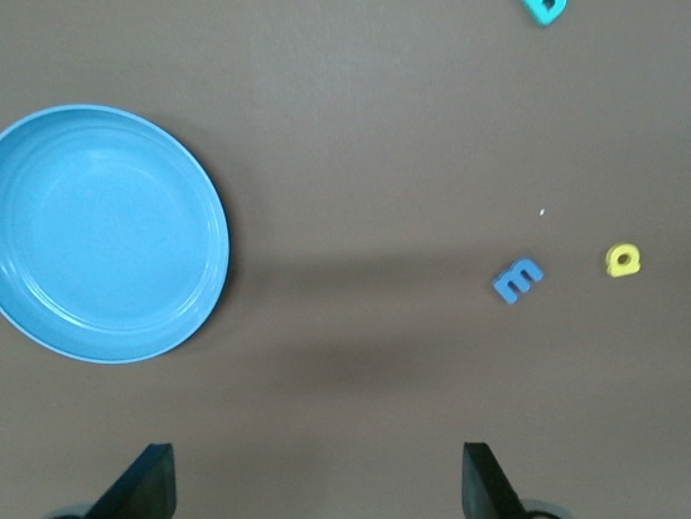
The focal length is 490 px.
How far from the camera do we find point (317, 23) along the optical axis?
14.25 inches

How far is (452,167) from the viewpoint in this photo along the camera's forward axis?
0.38 meters

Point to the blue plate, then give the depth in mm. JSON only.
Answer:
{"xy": [93, 231], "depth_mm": 386}

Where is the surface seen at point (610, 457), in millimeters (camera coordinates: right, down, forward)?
(243, 181, 437)

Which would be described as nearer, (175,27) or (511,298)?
(175,27)

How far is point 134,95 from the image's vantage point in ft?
1.22

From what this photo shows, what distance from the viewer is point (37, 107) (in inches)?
14.66

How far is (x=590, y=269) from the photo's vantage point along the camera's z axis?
1.319 ft

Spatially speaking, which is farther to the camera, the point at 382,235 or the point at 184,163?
the point at 382,235

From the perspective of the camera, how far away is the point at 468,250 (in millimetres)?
398

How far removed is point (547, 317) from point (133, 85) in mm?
379

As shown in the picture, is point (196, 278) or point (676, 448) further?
point (676, 448)

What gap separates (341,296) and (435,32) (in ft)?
0.70

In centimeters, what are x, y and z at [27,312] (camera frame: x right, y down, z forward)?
(-25.2, 4.2, 38.5)

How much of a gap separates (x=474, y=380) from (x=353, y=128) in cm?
23.5

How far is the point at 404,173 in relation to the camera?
385mm

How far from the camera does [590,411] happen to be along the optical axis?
0.43m

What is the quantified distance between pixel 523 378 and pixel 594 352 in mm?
64
